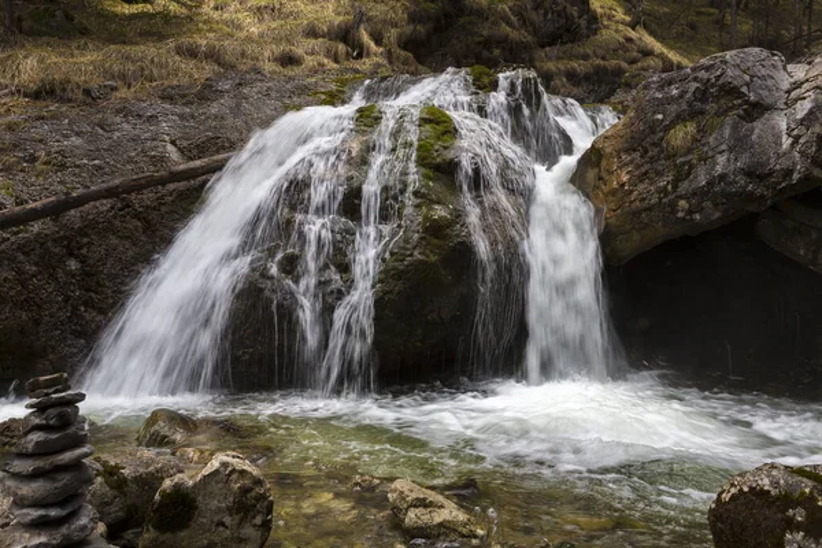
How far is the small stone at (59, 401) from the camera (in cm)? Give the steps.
Opposite edges: (25, 405), (86, 395)
True size ≈ 33.9 cm
Size in the image = √((86 - 25)² + (405 - 395)²) = 62 px
Focal length ≈ 580 px
Depth = focal length × true size / size in the image = 580 × 33.9 / 62 = 317.1 cm
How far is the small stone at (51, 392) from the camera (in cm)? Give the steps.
Opposite edges: (27, 396), (70, 386)
True size ≈ 23.8 cm
Size in the image = √((70 - 27)² + (396 - 386)²) = 44 px
Depth = focal length × true size / size in the image = 580 × 23.8 / 44 = 313.7 cm
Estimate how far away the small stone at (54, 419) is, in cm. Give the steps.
Opposite edges: (22, 423), (79, 415)
True size ≈ 31.3 cm
Size in the image = √((79 - 22)² + (423 - 415)²) = 58 px
Depth = focal length × true size / size in the image = 580 × 31.3 / 58 = 313.0 cm
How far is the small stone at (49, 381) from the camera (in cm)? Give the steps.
Opposite edges: (25, 386), (68, 378)
True size ≈ 23.9 cm
Size in the image = √((68 - 25)² + (386 - 378)²) = 44 px
Depth = focal length × true size / size in the image = 580 × 23.9 / 44 = 315.0 cm
